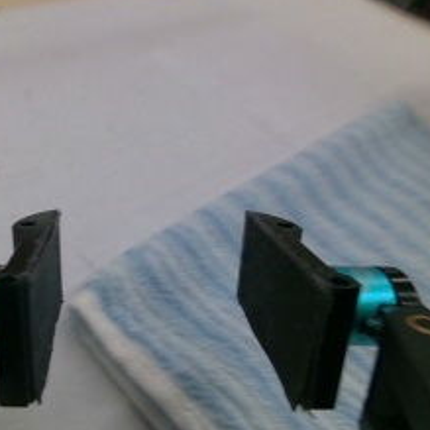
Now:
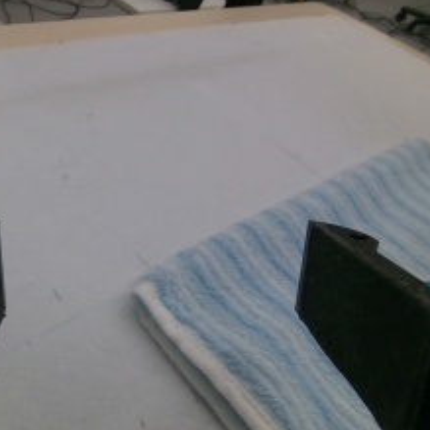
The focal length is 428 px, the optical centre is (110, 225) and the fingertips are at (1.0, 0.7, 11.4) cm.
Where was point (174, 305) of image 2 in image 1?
[121, 316]
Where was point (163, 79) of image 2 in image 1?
[115, 48]
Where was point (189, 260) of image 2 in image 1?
[139, 259]
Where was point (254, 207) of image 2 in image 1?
[219, 188]
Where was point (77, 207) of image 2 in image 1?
[9, 202]
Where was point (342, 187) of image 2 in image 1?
[317, 160]
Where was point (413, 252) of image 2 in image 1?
[400, 228]
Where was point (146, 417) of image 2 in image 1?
out of view
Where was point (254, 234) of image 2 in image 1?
[217, 222]
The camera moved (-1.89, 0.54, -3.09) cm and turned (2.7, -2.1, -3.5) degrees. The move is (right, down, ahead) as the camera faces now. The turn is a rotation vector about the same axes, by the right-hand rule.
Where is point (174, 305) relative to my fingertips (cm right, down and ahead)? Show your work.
Match in image 1: (121, 316)
Lens distortion: small
Without the rotation = (121, 316) rotated by (-2.7, 2.1, 3.5) degrees = (131, 338)
Shift in x = 131 - 174 = -43 px
Pixels from centre = 131 - 110 = 21 px
Depth = (focal length × move right - pixels from centre × move ahead) / shift = (428 × (-1.89) - 21 × (-3.09)) / (-43) = (-808.92 - (-64.89)) / (-43) = -744.03 / (-43) = 17.3 cm
Right of the camera = (x - centre x) × depth / focal length = (174 - 110) × 17.3 / 428 = 2.6 cm
Down from the camera = (y - centre y) × depth / focal length = (305 - 225) × 17.3 / 428 = 3.2 cm
Offset = (right, down, depth) - fingertips = (2.6, 3.2, 17.3) - (1.0, 0.7, 11.4) = (1.6, 2.5, 5.9) cm
Between the fingers? no
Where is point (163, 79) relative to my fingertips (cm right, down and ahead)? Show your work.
Match in image 1: (115, 48)
Lens distortion: small
Without the rotation = (115, 48) rotated by (-2.7, 2.1, 3.5) degrees = (140, 72)
Shift in x = 140 - 163 = -23 px
Pixels from centre = 140 - 110 = 30 px
Depth = (focal length × move right - pixels from centre × move ahead) / shift = (428 × (-1.89) - 30 × (-3.09)) / (-23) = (-808.92 - (-92.7)) / (-23) = -716.22 / (-23) = 31.1 cm
Right of the camera = (x - centre x) × depth / focal length = (163 - 110) × 31.1 / 428 = 3.9 cm
Down from the camera = (y - centre y) × depth / focal length = (79 - 225) × 31.1 / 428 = -10.6 cm
Offset = (right, down, depth) - fingertips = (3.9, -10.6, 31.1) - (1.0, 0.7, 11.4) = (2.9, -11.3, 19.7) cm
Between the fingers? no
